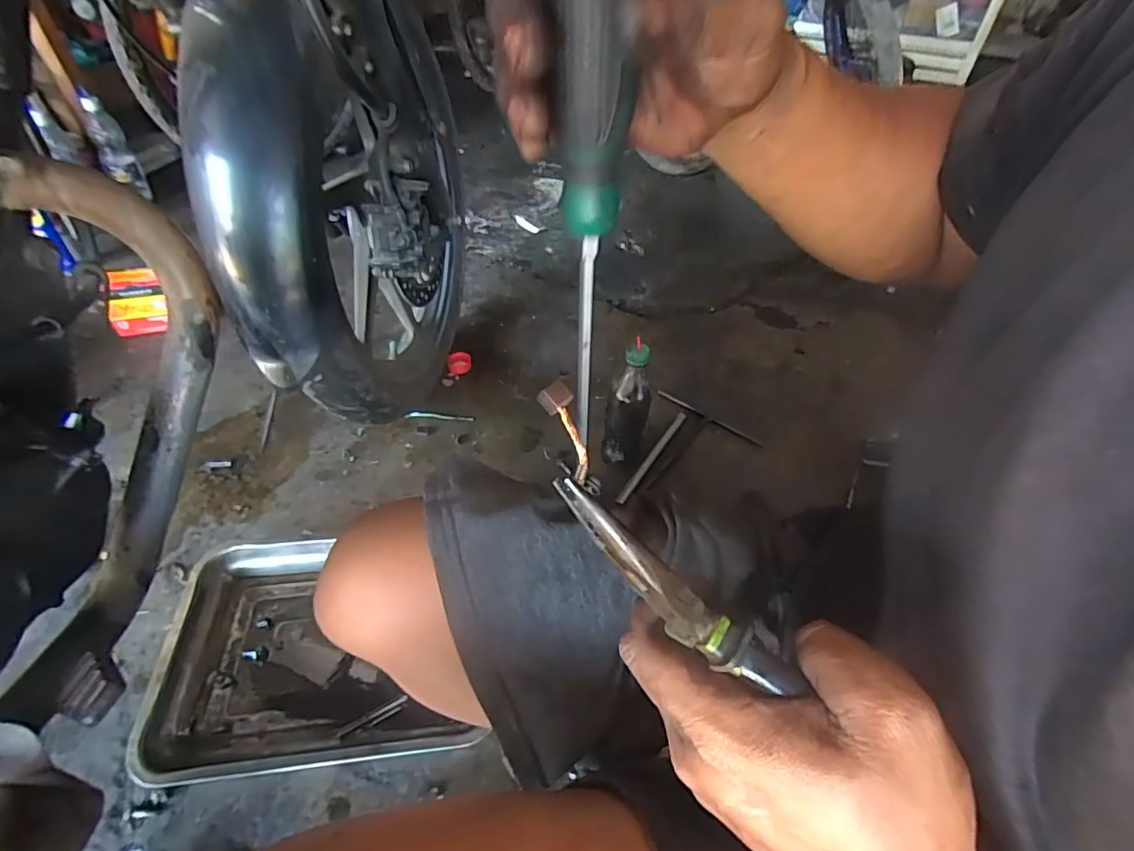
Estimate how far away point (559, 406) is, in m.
0.17
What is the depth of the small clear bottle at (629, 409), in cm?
76.3
